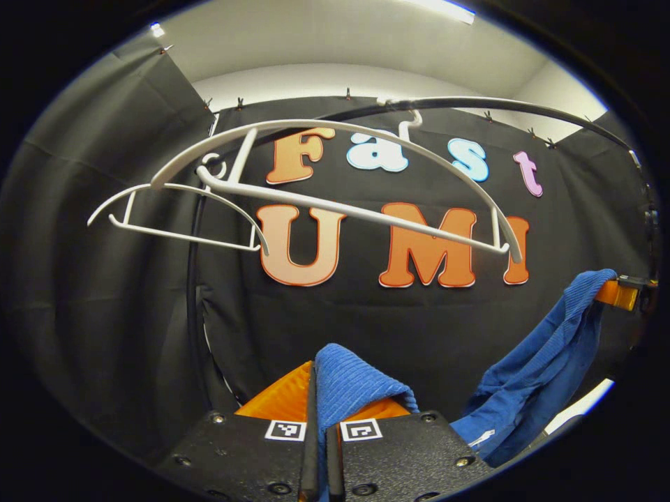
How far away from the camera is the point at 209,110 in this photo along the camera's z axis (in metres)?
0.69

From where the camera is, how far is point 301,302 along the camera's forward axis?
674 mm

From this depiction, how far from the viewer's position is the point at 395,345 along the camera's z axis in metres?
0.62

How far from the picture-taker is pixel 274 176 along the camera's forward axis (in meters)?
0.71

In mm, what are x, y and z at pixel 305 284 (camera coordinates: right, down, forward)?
(-92, 117, 682)

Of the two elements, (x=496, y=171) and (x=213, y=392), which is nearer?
(x=213, y=392)

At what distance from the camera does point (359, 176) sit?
0.70 metres

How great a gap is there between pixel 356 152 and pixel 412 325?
2.220 ft

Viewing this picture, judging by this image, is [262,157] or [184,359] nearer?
[184,359]

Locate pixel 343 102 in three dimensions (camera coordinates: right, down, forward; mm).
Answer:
(46, -704, 740)

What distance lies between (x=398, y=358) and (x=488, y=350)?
0.34m

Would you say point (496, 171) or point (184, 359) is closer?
point (184, 359)

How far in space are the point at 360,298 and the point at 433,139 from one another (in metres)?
0.73

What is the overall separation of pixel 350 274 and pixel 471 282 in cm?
40.1

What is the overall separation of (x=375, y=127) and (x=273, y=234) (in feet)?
1.94

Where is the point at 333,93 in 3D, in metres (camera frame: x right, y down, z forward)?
(0.005, -0.846, 0.801)

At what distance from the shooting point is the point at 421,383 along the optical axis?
0.58 m

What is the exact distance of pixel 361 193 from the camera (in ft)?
2.28

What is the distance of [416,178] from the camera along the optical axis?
2.266 ft

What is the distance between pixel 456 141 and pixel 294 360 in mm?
1107

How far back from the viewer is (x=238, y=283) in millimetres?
706
